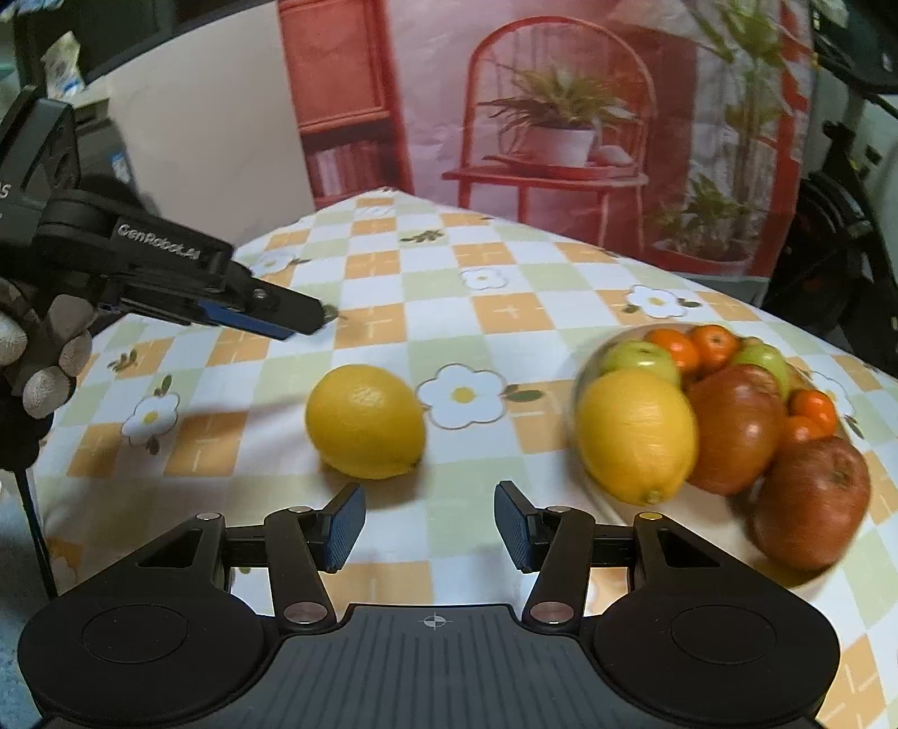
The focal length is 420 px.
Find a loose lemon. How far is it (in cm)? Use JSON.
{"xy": [365, 421], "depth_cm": 18.3}
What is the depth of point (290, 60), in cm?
57.3
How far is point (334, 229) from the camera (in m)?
0.485
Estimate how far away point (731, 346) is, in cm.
21.6
